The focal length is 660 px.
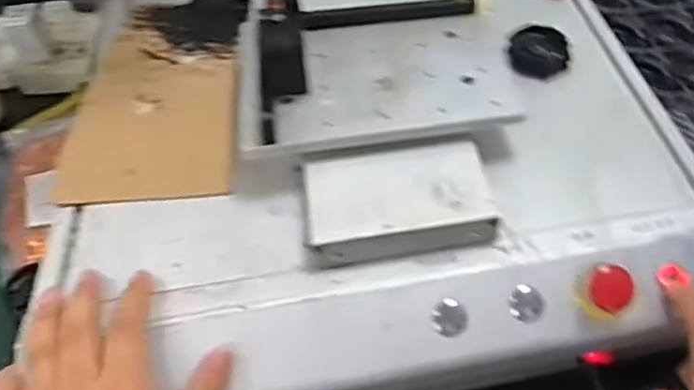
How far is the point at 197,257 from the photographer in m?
0.437

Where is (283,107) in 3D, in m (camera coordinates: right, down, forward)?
(-0.042, -0.062, 0.468)

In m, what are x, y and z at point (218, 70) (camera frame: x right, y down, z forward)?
(-0.102, -0.103, 0.552)

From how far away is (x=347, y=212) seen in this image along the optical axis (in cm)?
42.7

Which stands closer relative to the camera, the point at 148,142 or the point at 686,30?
the point at 148,142

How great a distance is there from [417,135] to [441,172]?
0.107 feet

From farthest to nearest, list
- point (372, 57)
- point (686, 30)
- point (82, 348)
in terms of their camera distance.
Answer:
point (686, 30) → point (372, 57) → point (82, 348)

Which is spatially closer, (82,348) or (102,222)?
(82,348)

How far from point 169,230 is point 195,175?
53 millimetres

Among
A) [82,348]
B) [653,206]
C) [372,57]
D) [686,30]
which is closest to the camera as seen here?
[82,348]

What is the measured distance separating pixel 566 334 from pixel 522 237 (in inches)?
2.66

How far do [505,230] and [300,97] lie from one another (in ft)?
0.570

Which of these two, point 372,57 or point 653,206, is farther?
point 372,57

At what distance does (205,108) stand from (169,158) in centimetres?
5.0

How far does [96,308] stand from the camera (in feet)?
1.345

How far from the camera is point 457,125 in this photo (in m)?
0.448

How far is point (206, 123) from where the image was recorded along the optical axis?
51.7 cm

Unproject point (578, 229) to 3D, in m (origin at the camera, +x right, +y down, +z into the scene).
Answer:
(0.157, 0.023, 0.428)

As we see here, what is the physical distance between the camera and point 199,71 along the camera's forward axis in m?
0.553

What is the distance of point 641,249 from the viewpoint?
16.26 inches

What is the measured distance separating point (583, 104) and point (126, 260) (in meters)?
0.351

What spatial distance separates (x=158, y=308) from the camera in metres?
0.416

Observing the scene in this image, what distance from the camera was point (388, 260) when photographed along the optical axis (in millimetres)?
419
